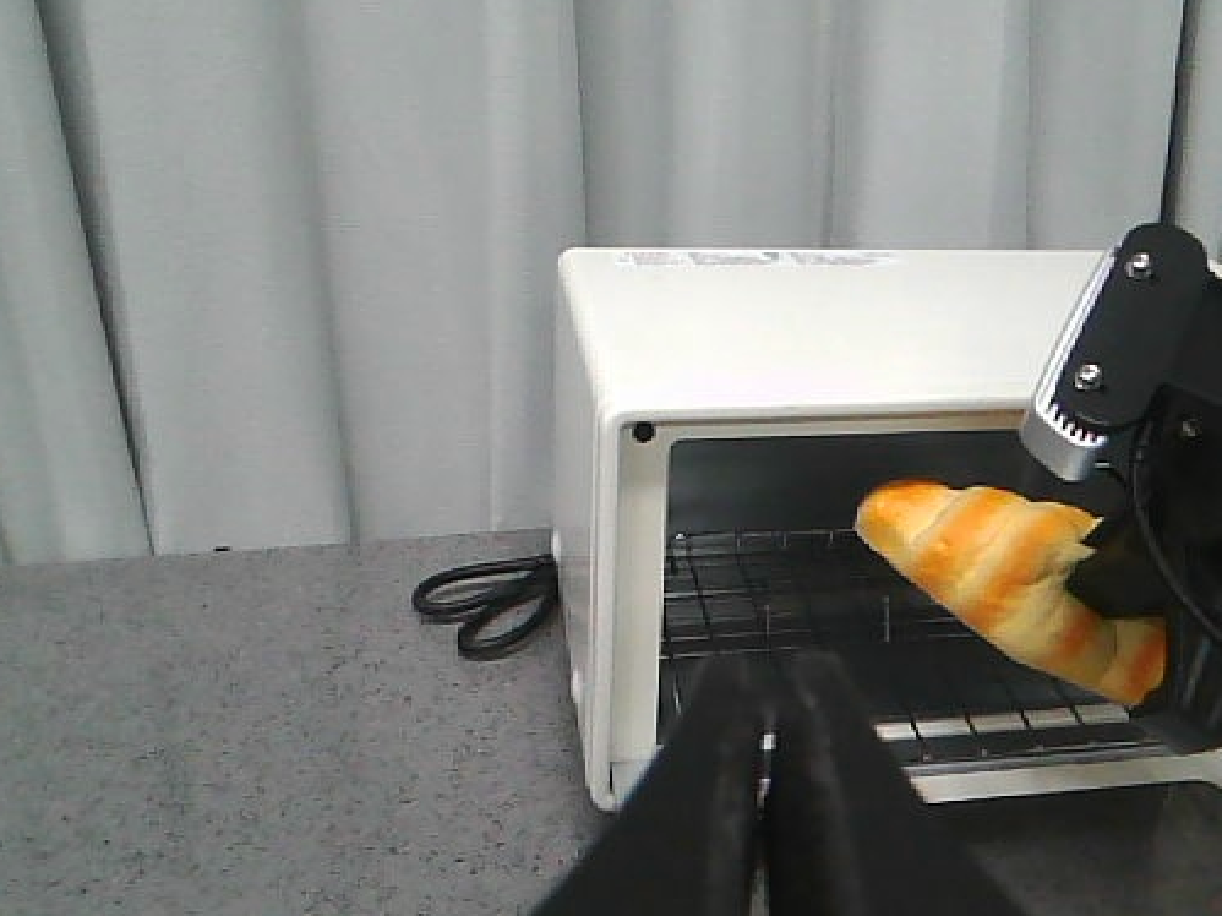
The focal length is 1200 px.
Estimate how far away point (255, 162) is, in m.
0.619
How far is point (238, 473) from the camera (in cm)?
67.6
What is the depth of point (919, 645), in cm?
57.1
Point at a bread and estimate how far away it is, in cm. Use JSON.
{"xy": [993, 552], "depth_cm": 45.2}
